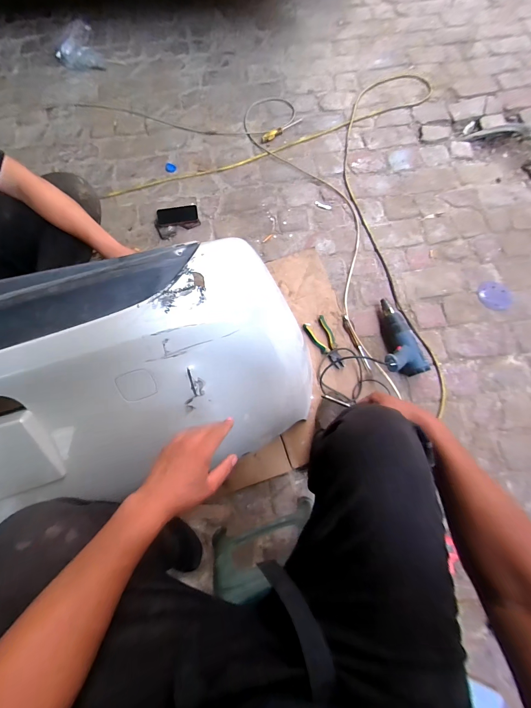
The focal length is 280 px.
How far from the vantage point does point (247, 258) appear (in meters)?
0.612

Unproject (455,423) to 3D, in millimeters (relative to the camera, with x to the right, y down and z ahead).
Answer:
(633, 232, 929)

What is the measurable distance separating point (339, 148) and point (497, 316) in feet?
3.032

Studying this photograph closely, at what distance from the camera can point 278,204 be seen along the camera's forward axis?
3.636ft

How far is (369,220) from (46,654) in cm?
132.1

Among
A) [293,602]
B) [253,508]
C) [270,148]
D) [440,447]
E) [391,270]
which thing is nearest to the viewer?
[293,602]

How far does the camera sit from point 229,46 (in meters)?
1.311

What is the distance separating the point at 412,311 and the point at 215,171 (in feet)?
3.165

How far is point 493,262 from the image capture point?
1.101 m

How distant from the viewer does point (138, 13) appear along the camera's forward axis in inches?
52.27

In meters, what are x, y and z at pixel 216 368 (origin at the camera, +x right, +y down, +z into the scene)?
(-0.099, 0.030, 0.566)

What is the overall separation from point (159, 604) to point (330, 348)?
0.770 m

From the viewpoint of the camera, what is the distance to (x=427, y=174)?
1146 millimetres

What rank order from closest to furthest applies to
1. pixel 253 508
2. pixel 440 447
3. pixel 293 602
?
pixel 293 602
pixel 440 447
pixel 253 508

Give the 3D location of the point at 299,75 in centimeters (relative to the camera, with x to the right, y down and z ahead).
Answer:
(15.1, -125.1, 125.9)

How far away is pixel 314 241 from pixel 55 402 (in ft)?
3.162

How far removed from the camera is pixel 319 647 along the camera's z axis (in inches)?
12.67

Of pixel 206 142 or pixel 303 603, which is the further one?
pixel 206 142

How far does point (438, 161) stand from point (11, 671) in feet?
5.552

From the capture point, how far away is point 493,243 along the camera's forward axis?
1.090 metres

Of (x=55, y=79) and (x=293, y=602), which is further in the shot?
(x=55, y=79)

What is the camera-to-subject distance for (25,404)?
0.481 m

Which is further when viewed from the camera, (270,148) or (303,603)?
(270,148)
